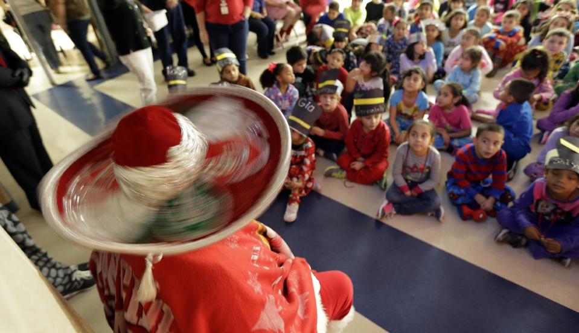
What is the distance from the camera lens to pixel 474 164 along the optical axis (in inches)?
93.8

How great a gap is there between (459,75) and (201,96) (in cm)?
333

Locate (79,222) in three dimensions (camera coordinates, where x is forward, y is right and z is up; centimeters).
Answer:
(74, -45, -12)

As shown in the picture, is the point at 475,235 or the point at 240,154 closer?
the point at 240,154

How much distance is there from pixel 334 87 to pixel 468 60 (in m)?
1.55

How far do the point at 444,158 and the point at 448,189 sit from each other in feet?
1.95

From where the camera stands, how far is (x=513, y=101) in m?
2.69

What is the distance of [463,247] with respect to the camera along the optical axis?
219 cm

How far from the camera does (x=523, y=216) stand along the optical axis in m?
2.11

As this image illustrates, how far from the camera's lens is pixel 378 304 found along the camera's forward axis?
6.21 feet

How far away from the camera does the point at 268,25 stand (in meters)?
5.05

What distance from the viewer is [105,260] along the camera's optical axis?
3.35ft

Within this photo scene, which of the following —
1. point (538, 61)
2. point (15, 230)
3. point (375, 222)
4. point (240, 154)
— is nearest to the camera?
point (240, 154)

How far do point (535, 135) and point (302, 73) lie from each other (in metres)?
2.26

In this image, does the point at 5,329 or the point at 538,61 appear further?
the point at 538,61

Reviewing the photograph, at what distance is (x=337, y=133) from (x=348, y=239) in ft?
3.33

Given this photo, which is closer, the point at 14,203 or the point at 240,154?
the point at 240,154

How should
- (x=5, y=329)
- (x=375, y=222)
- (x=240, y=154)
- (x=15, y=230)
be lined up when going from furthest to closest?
(x=375, y=222), (x=15, y=230), (x=240, y=154), (x=5, y=329)

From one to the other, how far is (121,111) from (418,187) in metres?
3.18

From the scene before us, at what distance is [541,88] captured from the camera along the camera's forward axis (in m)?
3.38

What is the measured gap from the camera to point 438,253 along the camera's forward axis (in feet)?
7.09

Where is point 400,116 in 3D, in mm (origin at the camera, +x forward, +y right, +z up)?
(3203, 1032, 463)

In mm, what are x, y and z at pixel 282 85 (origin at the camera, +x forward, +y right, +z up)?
(3057, -59, 714)
